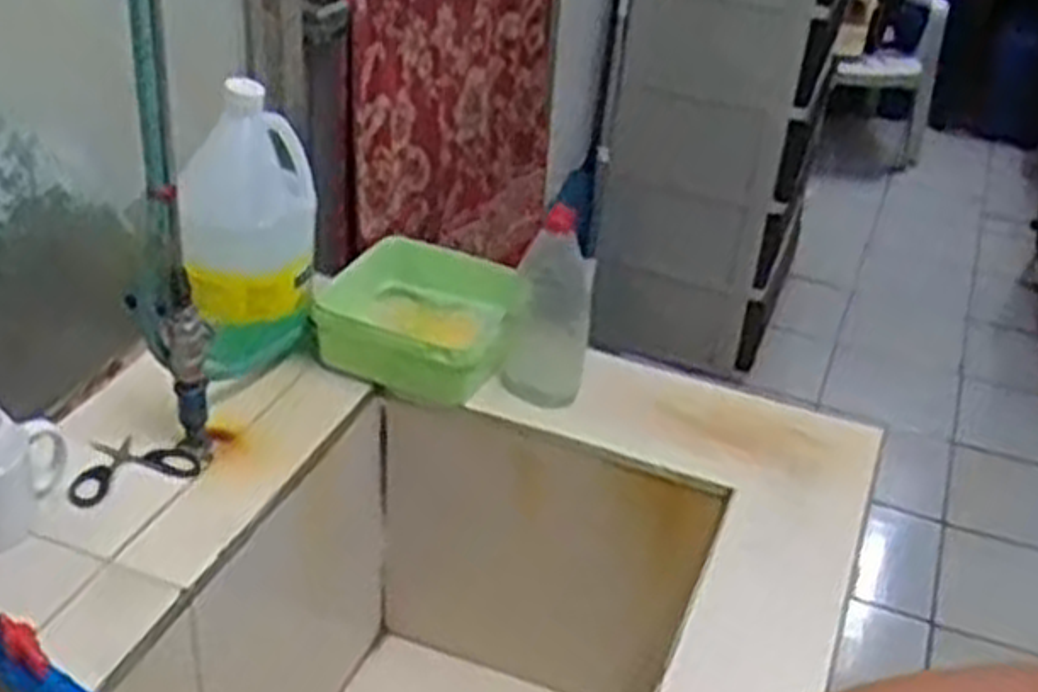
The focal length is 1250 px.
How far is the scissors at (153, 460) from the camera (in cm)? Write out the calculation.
Opposite edges: (67, 495), (205, 456)
Actual size across the view ≈ 13.6 cm
Apparent size = √((205 − 67)² + (495 − 456)²) = 143 px
Depth = focal length × actual size / apparent size = 1250 × 13.6 / 143 = 118.9 cm
